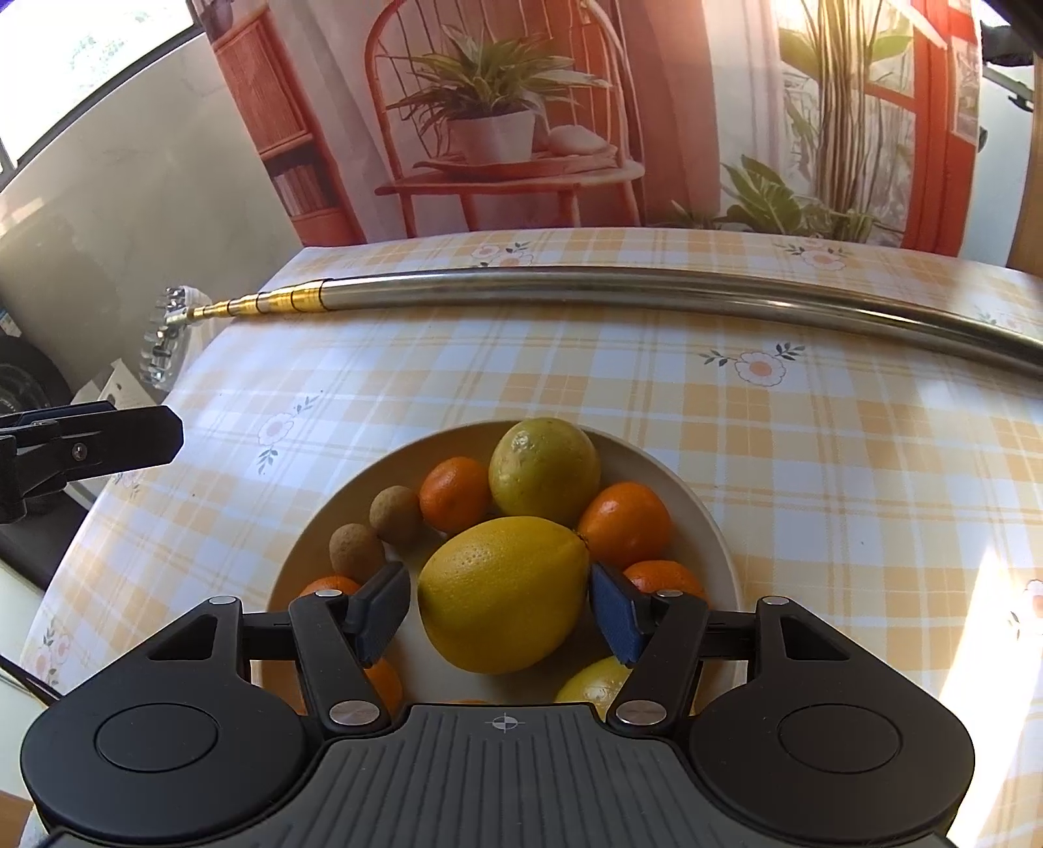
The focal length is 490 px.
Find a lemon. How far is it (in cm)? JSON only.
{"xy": [501, 593], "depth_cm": 11.8}
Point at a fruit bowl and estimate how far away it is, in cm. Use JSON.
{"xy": [429, 678], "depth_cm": 18.7}
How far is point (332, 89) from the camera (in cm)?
60.9
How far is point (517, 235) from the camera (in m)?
0.430
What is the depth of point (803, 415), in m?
0.225
